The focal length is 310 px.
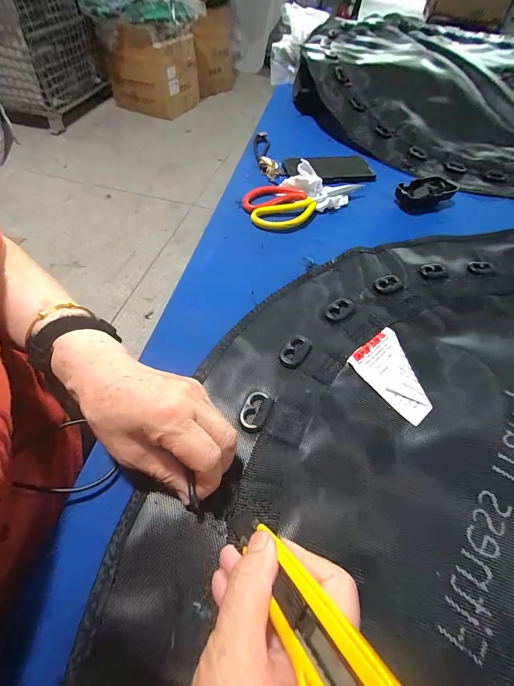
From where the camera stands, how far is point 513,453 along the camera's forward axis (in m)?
0.274

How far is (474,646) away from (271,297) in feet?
1.126

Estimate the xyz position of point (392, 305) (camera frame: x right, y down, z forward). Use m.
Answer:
(0.169, -0.047, 0.385)

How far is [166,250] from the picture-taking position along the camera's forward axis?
60.37 inches

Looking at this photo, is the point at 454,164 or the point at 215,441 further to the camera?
the point at 454,164

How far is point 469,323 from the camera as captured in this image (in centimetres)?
38.5

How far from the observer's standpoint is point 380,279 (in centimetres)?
40.8

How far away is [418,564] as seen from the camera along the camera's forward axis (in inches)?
9.32

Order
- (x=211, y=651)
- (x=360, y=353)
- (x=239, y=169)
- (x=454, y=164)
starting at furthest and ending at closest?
1. (x=454, y=164)
2. (x=239, y=169)
3. (x=360, y=353)
4. (x=211, y=651)

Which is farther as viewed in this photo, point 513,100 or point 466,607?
point 513,100

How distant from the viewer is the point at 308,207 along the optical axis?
492 mm

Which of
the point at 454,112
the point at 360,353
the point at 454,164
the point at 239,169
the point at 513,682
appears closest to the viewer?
the point at 513,682

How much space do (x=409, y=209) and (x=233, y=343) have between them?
0.412 meters

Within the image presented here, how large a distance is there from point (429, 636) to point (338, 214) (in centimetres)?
50.7

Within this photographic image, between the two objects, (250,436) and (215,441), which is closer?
(215,441)

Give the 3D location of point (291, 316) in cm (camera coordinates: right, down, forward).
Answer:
(4.1, -3.2, 36.8)

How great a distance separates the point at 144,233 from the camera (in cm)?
163.0

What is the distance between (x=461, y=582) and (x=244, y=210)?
498 mm

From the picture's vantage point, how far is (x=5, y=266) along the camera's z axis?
0.939 ft

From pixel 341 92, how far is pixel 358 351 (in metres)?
0.669

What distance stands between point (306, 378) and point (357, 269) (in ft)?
0.628

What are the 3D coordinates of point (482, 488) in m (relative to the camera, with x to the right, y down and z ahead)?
(0.192, 0.125, 0.265)

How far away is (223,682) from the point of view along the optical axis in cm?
13.2
